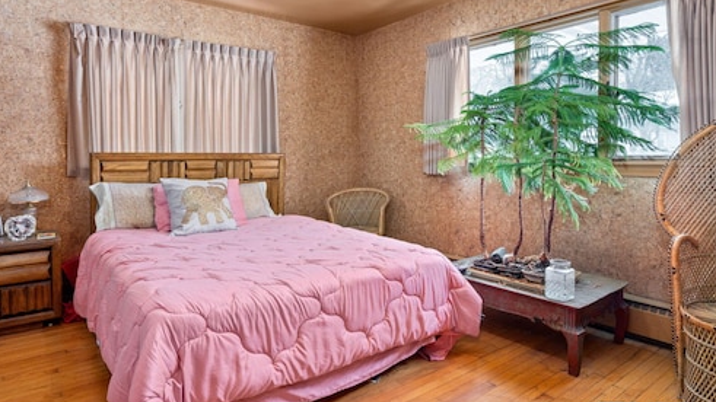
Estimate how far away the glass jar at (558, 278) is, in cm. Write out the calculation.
Edges: (559, 258), (559, 301)
Actual size ≈ 24.2 cm
Apparent size = 301 - 258 = 43 px
Focal length ≈ 440 px
Depth = focal length · actual size / apparent size = 440 · 24.2 / 43 = 247.6 cm
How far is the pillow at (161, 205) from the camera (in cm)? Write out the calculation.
Edges: (160, 184), (162, 231)
Actual size ≈ 36.0 cm
Apparent size = √((162 - 160)² + (231 - 184)²) = 47 px
Depth = focal length · actual size / apparent size = 440 · 36.0 / 47 = 337.0 cm
